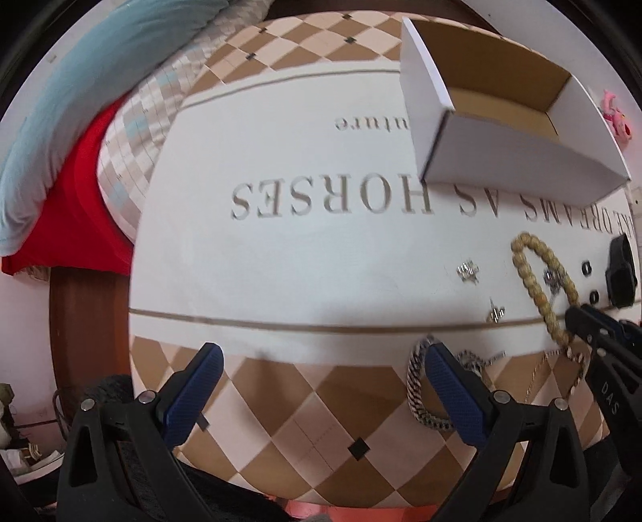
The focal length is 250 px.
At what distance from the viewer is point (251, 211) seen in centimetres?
16.7

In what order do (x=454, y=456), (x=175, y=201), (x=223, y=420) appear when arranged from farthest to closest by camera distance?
1. (x=175, y=201)
2. (x=223, y=420)
3. (x=454, y=456)

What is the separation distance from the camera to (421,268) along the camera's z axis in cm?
14.3

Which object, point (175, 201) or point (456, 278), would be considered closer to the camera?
point (456, 278)

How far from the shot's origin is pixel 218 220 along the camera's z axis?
6.75 inches

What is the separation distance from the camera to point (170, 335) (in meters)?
0.17

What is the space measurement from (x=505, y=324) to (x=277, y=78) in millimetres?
290

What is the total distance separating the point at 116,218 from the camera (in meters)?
0.21

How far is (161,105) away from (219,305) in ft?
0.88

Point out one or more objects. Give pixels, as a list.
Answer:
- silver chain (417, 385)

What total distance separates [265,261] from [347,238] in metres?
0.06

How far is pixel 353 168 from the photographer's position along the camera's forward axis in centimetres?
16.0

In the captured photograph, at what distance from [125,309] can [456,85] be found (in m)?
1.11

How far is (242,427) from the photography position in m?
0.15

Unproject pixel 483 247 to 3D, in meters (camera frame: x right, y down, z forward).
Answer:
(0.106, -0.017, 0.138)

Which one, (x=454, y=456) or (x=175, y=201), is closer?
(x=454, y=456)

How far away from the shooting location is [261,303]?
156mm

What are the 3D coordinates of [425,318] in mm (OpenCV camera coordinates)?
(62, 27, 138)
